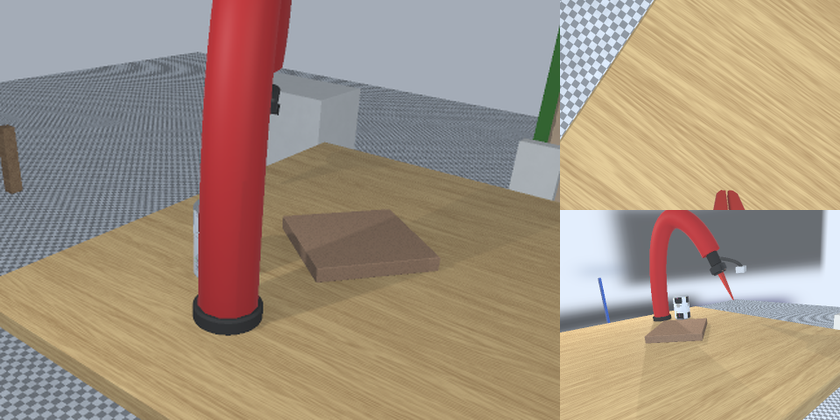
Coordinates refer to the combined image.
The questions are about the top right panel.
Question: What's the spatial distance between the surface at (761, 82) and the surface at (746, 128)?
Answer: 0.030 meters.

Question: What's the spatial distance between the surface at (739, 164) and the surface at (708, 168)?
Answer: 0.019 meters.

Question: What's the spatial distance between the surface at (757, 15) and the surface at (585, 152)?
Answer: 0.140 meters.

Question: What depth would a depth sensor at the camera report for the surface at (746, 128)?
Answer: 0.186 meters.

Question: Does the surface at (761, 82) fall at a range of less than 0.4 meters from the camera? Write 1 for yes and 0 for no.
Answer: 1

